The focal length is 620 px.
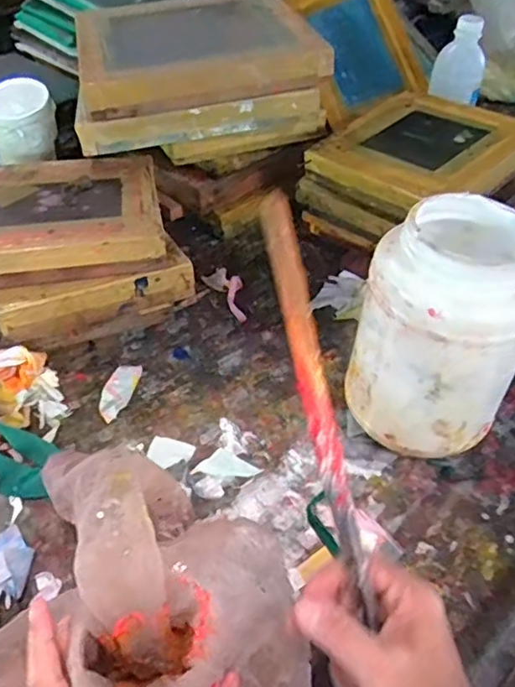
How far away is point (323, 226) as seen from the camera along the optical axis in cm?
86.8

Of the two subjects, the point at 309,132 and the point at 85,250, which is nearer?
the point at 85,250

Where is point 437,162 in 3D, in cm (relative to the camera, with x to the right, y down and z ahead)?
(23.6, -23.8, 81.3)

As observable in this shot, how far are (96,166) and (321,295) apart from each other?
0.350 meters

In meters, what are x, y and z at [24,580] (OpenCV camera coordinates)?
(-0.209, 0.212, 0.554)

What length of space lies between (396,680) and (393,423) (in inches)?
11.55

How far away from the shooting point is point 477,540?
23.88 inches

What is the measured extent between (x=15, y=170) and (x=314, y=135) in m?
0.418

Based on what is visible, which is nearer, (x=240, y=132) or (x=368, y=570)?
(x=368, y=570)

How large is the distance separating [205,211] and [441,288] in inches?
18.49

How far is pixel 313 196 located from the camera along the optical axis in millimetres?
854

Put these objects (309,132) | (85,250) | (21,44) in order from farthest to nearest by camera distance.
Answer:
1. (21,44)
2. (309,132)
3. (85,250)

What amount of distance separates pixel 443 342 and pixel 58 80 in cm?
85.4

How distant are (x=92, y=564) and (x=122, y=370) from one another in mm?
372

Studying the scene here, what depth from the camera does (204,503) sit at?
0.628 m

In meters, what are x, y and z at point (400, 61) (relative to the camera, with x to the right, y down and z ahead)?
(0.244, -0.480, 1.053)

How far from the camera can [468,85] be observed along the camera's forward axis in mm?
954

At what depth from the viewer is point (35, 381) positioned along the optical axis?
0.694 metres

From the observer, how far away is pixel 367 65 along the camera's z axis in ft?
3.377

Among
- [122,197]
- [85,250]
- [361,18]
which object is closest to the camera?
[85,250]

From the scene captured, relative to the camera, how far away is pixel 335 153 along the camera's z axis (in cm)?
82.7

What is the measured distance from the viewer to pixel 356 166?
31.77 inches
